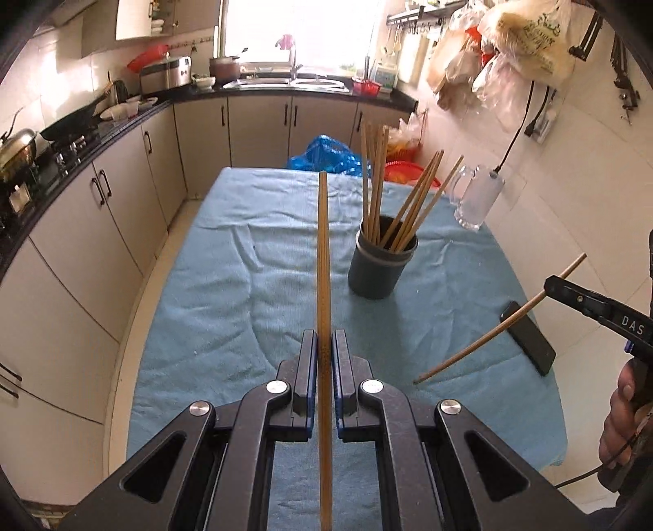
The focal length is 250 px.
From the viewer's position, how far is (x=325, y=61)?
1370mm

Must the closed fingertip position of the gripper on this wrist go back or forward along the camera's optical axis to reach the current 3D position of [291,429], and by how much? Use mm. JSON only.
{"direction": "back", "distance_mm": 63}

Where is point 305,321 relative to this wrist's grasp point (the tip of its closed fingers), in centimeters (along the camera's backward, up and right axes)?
(-20.3, -3.1, -2.6)

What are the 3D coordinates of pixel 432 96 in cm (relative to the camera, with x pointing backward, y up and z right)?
(-96.9, 90.6, 55.6)

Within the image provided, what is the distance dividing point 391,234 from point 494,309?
26.4 centimetres

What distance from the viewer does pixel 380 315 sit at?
0.358 m

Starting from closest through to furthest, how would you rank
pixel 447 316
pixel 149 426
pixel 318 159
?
pixel 149 426 → pixel 447 316 → pixel 318 159

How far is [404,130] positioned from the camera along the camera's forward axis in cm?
107.1

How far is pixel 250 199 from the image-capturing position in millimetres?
489

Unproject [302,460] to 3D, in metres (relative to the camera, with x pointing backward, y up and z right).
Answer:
(-0.216, -0.205, -0.024)

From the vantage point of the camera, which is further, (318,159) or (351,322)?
(318,159)

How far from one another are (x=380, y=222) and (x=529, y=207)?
0.554 meters

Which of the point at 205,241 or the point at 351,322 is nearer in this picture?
the point at 351,322

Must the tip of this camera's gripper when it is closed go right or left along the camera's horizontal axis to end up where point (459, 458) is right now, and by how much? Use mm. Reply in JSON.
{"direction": "right", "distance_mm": 34}

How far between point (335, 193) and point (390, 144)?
2.714ft

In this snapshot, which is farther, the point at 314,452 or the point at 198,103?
the point at 198,103

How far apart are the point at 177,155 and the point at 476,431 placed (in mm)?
1758

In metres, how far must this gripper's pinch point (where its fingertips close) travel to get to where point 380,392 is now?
0.059

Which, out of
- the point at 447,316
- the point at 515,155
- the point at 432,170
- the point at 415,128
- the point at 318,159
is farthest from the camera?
the point at 415,128

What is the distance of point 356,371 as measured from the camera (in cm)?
9.0

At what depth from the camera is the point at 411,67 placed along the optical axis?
1069 millimetres

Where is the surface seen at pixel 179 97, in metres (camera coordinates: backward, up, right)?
(-1.010, 1.017, -0.845)

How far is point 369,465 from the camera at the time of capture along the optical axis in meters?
0.219

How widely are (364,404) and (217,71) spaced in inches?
74.05

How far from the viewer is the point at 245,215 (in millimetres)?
455

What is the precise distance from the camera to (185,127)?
1.166m

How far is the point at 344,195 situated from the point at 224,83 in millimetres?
1425
